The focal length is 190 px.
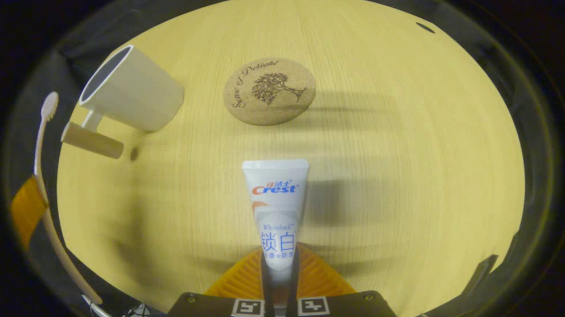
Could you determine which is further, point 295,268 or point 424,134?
point 424,134

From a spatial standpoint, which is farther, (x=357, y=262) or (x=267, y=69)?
(x=267, y=69)

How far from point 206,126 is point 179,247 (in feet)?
0.470

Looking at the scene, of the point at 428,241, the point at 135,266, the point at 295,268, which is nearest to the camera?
the point at 295,268

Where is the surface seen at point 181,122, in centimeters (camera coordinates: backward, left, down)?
(-18.1, 10.8, -4.9)

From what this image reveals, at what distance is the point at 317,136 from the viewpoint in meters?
0.160

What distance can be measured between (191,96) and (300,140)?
13.8 centimetres

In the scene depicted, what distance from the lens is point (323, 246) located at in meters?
0.137

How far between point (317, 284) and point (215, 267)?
11.0 cm

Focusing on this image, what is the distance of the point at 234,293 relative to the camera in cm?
7.0

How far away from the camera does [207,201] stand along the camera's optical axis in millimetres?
156

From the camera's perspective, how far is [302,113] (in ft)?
0.548

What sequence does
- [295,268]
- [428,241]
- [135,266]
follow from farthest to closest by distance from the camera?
1. [135,266]
2. [428,241]
3. [295,268]

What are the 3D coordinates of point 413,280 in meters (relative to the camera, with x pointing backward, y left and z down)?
(-0.114, -0.140, 0.130)

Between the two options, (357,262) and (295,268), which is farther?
(357,262)

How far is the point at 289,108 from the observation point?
6.55 inches

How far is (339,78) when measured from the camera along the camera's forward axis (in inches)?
6.83

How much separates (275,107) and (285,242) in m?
0.129

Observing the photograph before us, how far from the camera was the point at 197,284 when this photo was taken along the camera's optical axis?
0.136 meters

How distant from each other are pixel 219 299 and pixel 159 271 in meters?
0.161

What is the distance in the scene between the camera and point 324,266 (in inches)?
3.94

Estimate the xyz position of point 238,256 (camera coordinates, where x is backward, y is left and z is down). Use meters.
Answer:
(-0.141, 0.039, 0.097)

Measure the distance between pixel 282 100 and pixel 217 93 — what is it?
0.073 meters
